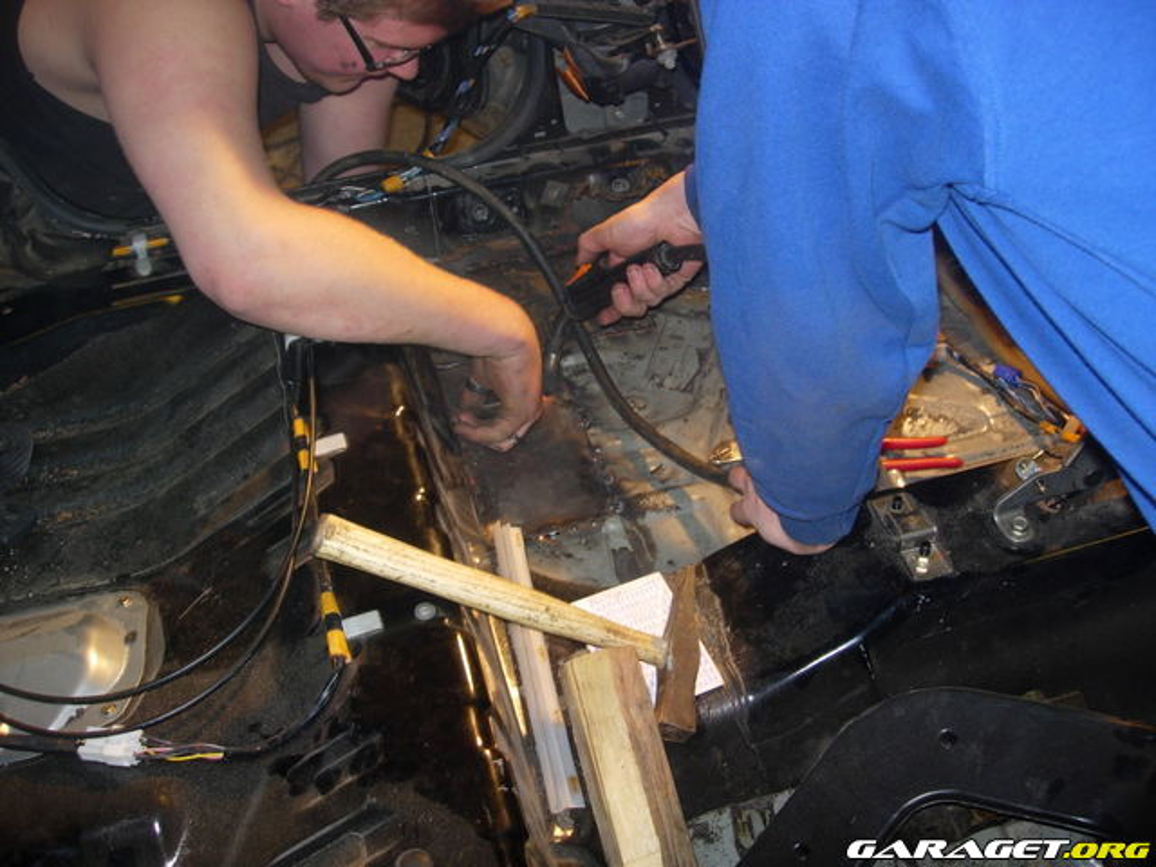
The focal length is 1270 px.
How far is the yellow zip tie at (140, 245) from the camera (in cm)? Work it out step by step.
Edge pixels: (112, 250), (170, 243)
Actual size ≈ 6.0 cm
Apparent size = √((170 - 112)² + (250 - 243)²) = 58 px
Distance from the camera = focal length × actual size / apparent size = 1270 × 6.0 / 58 = 131.4 cm
